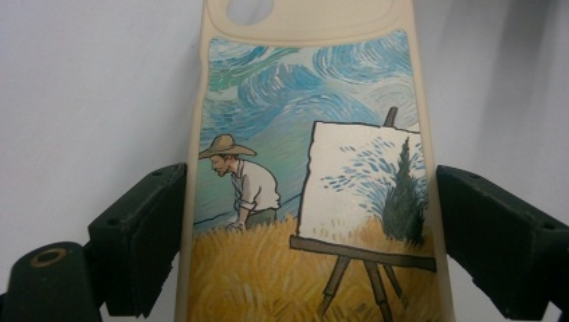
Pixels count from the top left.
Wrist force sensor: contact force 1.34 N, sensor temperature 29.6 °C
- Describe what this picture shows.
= A cream-edged phone case, decorated with a man in a straw hat and an easel in a golden field under a swirling blue sky, sits between two black gripper fingers.
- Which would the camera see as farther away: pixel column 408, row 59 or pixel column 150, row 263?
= pixel column 408, row 59
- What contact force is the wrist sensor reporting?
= The contact force is 1.34 N.
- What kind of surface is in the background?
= It is a plain, pale grey-white surface.
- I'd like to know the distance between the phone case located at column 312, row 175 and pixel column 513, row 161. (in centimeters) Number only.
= 13.2
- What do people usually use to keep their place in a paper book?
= A bookmark
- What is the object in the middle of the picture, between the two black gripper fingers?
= It is a phone case with a painted design on it.
